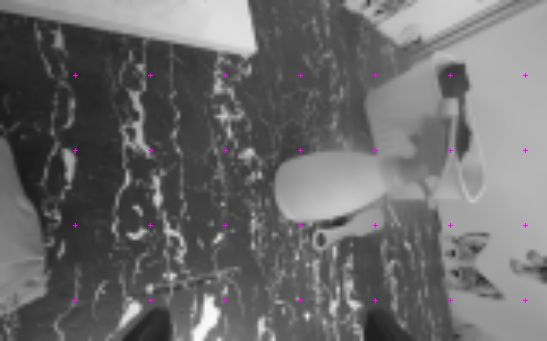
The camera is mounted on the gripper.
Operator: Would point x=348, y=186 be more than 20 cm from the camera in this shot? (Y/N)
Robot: Y
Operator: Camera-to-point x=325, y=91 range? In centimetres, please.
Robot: 45.2
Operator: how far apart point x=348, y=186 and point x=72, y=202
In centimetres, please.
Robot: 24.7
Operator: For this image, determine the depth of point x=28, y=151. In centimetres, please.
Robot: 19.5
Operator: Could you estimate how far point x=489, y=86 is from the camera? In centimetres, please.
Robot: 65.4
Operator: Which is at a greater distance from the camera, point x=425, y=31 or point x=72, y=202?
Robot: point x=425, y=31
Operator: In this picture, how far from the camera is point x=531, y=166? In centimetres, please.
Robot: 58.9
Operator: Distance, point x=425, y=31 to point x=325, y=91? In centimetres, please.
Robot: 45.0
